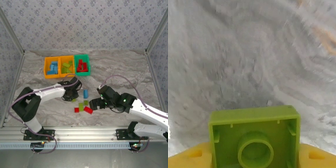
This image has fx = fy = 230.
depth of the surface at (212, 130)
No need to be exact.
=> 8 cm
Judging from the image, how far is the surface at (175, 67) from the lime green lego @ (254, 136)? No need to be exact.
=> 4 cm
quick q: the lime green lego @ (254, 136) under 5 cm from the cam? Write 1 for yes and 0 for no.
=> 0
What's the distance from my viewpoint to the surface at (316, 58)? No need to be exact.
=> 10 cm
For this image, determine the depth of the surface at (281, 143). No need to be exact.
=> 9 cm
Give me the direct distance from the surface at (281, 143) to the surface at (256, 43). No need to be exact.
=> 4 cm
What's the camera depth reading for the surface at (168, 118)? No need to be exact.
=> 10 cm
